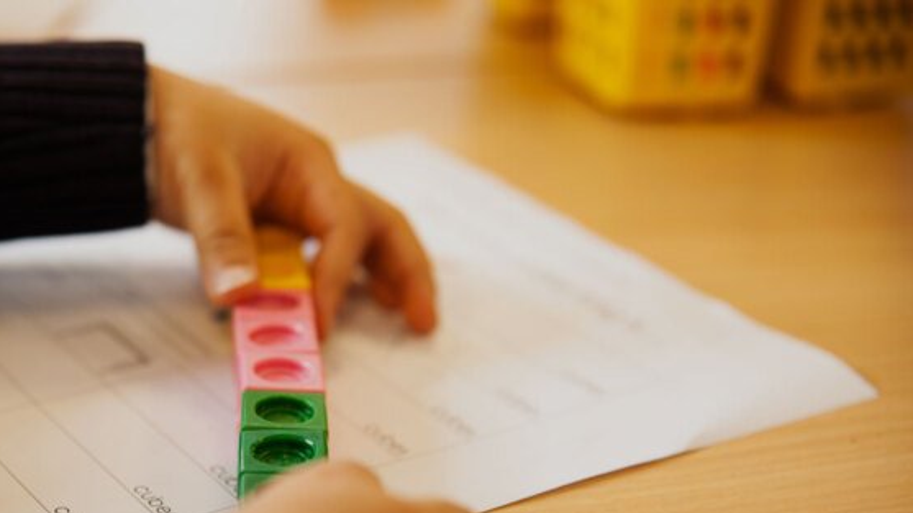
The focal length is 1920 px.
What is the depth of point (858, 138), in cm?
63.7
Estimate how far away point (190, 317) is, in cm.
50.9
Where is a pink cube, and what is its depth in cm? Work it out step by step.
Position in the image: (279, 371)
Opposite edges: (236, 367), (322, 374)
Size in the image = √((322 - 236)² + (374 - 367)²) = 86 px
True size ≈ 2.0 cm
Depth = focal length · true size / size in the image = 1920 · 2.0 / 86 = 44.7 cm
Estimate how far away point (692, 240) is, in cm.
56.4
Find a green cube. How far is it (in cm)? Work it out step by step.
Position in the image: (282, 410)
Opposite edges: (240, 408), (327, 413)
Size in the image = √((327 - 240)² + (413 - 408)²) = 87 px
True size ≈ 2.0 cm
Depth = focal length · true size / size in the image = 1920 · 2.0 / 87 = 44.1 cm
